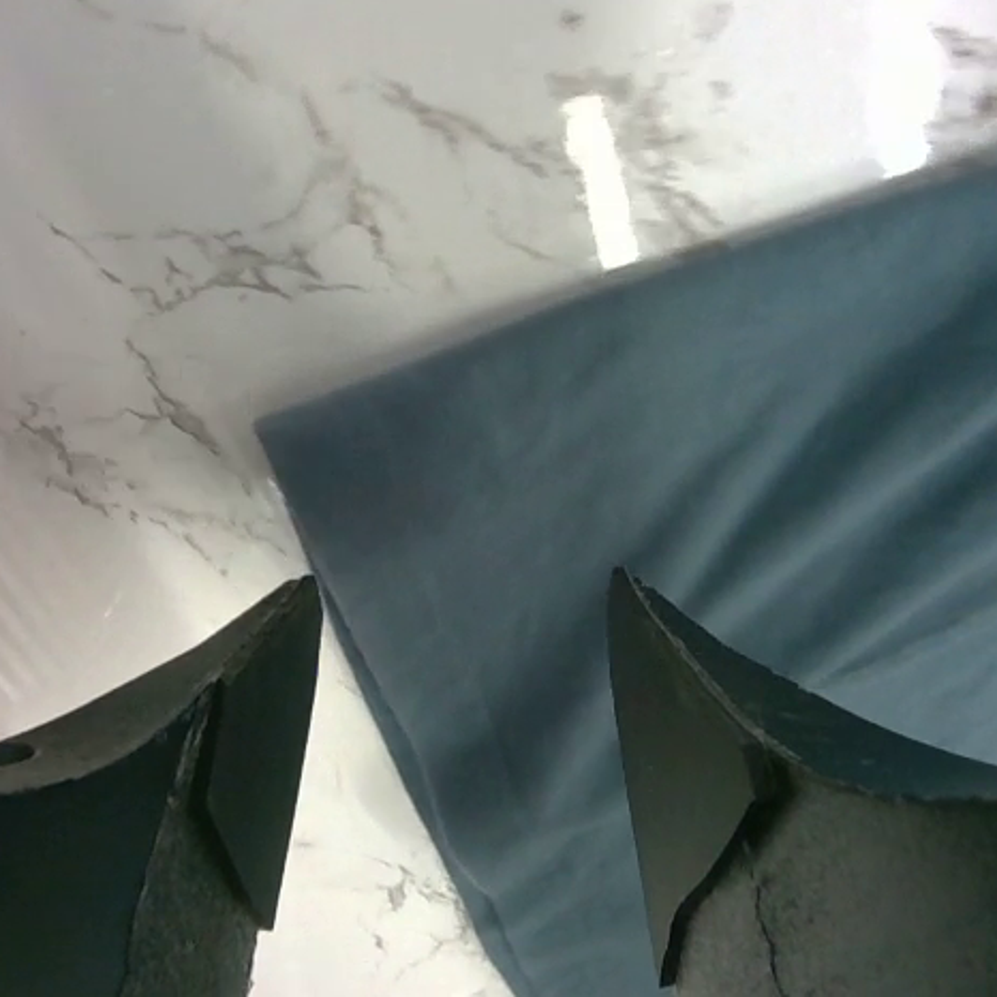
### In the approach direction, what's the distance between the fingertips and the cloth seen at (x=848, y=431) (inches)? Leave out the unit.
2.1

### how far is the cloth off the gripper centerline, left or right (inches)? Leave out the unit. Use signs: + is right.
3.6

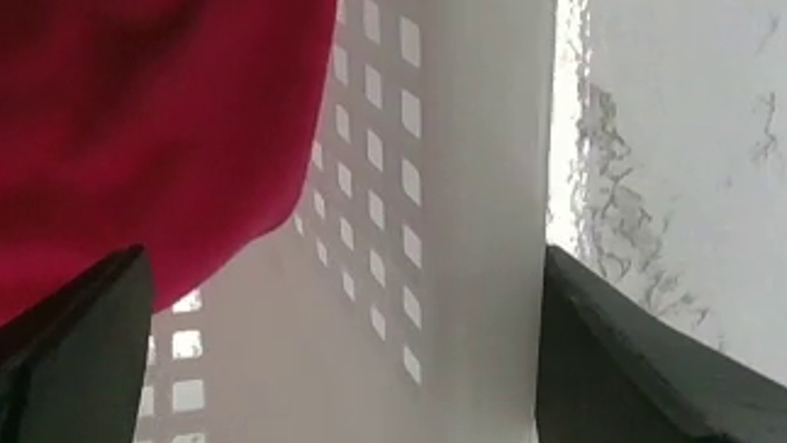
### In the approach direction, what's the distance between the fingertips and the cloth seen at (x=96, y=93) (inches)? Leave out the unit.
1.2

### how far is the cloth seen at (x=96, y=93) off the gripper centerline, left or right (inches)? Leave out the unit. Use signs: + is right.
-1.6

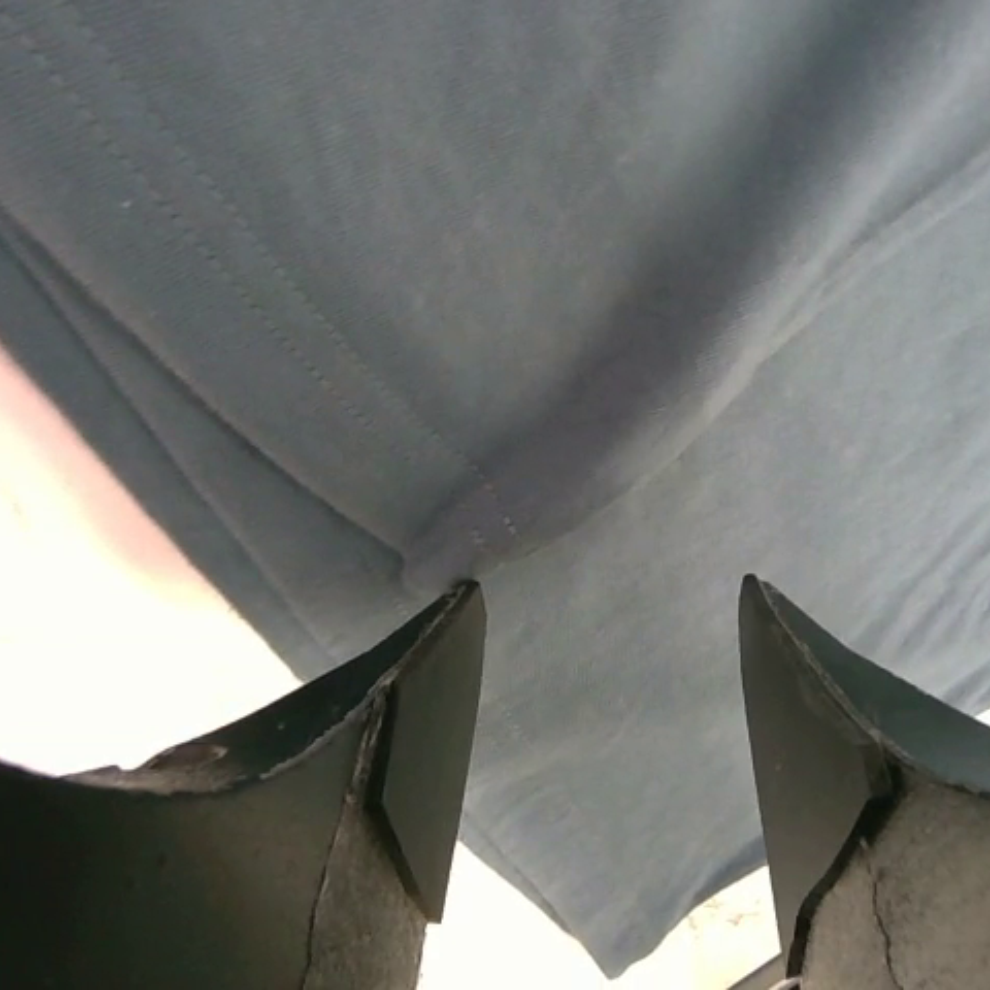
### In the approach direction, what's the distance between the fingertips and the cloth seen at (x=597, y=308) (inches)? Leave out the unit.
1.4

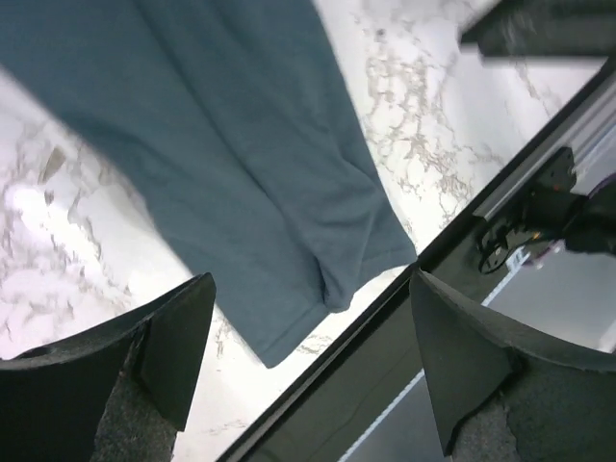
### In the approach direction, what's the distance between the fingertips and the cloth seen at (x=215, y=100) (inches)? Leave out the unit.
6.6

